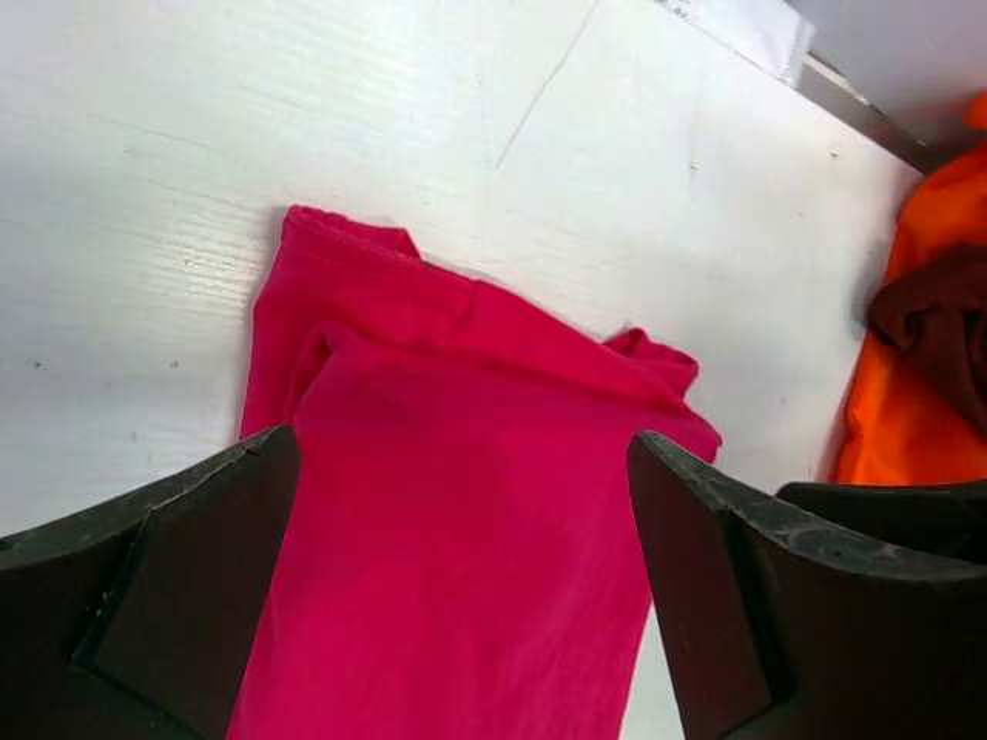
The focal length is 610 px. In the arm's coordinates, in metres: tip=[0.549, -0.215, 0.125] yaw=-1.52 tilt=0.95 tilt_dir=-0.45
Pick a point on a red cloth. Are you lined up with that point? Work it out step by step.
Red cloth: at (457, 597)
Spot straight below the gripper: (349, 408)
Error right in the image ≈ 0.042 m
Error up in the image ≈ -0.078 m
Image right, in the arm's axes = (cos(yaw), sin(yaw)) = (cos(-1.52), sin(-1.52)) = (0.051, -0.999)
Image up, in the arm's axes = (-sin(yaw), cos(yaw)) = (0.999, 0.051)
Move = error right · image right + error up · image up = 0.042 · (0.051, -0.999) + (-0.078) · (0.999, 0.051) = (-0.076, -0.046) m
Goal = tip + move = (0.549, -0.215) + (-0.076, -0.046) = (0.473, -0.261) m
Distance to move = √((-0.076)² + (-0.046)²) = 0.089 m
Lined up (within 0.02 m)? 0.089 ≥ 0.02, so no
